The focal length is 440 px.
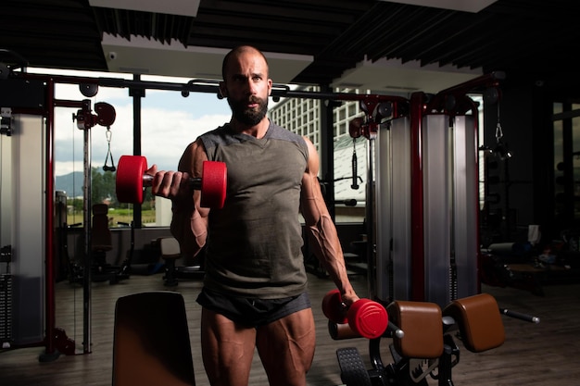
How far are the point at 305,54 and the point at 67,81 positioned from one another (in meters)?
3.07

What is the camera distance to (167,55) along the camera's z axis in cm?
503

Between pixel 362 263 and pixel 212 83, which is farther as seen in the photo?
pixel 362 263

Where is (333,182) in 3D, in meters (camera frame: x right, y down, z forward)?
(0.61, -0.14, 6.24)

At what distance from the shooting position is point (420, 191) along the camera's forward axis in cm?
336

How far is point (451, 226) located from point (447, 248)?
173 mm

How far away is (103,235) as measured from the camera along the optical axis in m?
5.81

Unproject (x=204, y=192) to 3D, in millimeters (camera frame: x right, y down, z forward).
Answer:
(-204, -2, 1049)

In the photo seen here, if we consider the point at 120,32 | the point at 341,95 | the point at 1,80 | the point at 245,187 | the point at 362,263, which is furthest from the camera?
the point at 362,263

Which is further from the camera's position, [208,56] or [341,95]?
[208,56]

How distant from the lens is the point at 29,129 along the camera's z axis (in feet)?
9.30

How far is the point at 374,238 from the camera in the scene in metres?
3.79

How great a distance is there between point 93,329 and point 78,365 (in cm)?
82

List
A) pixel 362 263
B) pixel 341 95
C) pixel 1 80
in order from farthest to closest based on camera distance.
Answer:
pixel 362 263 → pixel 341 95 → pixel 1 80

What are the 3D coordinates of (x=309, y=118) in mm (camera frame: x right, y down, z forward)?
(345, -1300, 7629)

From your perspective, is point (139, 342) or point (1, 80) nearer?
point (139, 342)

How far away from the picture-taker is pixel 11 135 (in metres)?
2.80

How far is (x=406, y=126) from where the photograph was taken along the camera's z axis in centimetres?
352

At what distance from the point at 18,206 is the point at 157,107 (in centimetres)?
375

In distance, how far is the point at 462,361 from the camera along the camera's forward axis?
2916 mm

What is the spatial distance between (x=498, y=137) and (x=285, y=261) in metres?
2.41

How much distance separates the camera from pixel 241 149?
4.29 ft

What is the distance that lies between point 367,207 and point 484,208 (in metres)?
2.66
